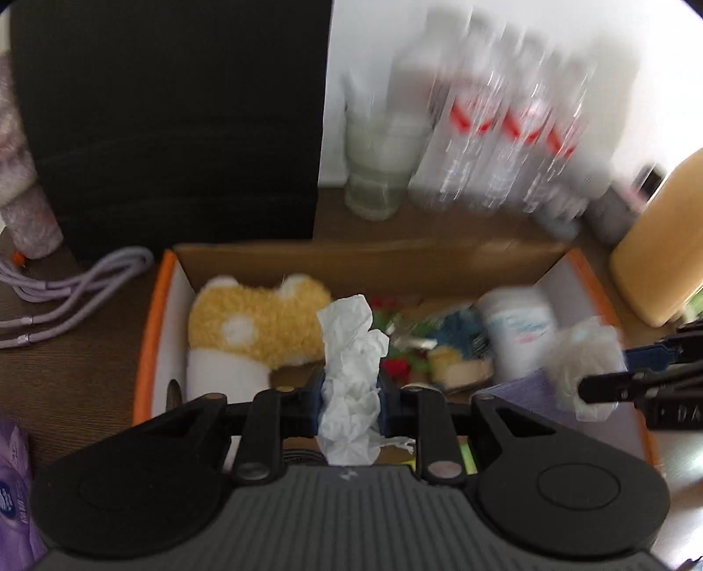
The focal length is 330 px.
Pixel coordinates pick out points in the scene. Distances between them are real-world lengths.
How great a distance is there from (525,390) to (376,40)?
0.325m

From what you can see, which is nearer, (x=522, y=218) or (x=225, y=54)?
(x=225, y=54)

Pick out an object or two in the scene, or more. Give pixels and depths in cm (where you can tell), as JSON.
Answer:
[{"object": "dark panel", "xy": [175, 122], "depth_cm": 18.4}, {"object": "yellow plush toy", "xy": [254, 324], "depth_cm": 18.5}, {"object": "purple cable", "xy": [74, 294]}, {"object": "white bottle", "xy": [519, 334], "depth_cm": 21.8}, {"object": "crumpled white tissue", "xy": [351, 351]}, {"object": "orange-rimmed cardboard box", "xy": [150, 316], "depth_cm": 16.2}]

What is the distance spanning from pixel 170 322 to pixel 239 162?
4.89 inches

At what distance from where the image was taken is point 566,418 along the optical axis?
0.629ft

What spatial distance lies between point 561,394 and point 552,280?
0.418ft

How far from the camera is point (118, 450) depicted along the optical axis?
5.6 cm

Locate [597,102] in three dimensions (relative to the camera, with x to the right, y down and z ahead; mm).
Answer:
(328, -253, 284)

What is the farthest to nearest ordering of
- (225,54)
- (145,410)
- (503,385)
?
(503,385) > (225,54) > (145,410)

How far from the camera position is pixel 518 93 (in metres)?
0.253

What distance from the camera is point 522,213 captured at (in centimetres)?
39.0

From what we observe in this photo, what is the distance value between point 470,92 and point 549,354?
0.237 metres

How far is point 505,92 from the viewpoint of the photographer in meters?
0.252

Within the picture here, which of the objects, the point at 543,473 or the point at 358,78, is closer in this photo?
the point at 543,473

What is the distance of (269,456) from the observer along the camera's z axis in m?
0.064

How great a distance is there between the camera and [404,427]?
0.094 metres

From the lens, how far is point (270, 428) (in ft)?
0.250

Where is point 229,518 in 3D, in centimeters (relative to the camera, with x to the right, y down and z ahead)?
(-2.1, 3.9, 4.4)
